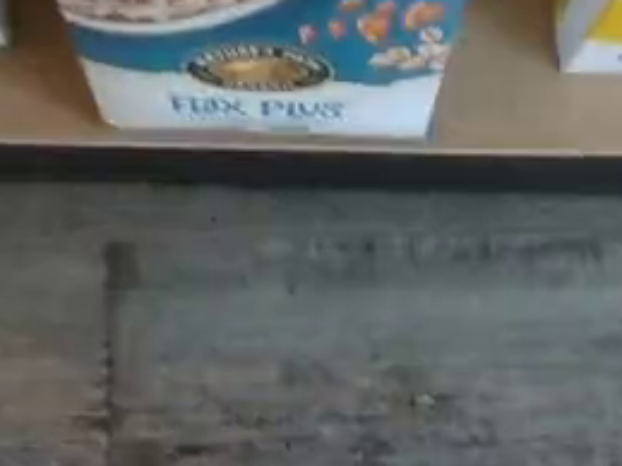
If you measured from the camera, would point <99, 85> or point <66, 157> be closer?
Point <99, 85>.

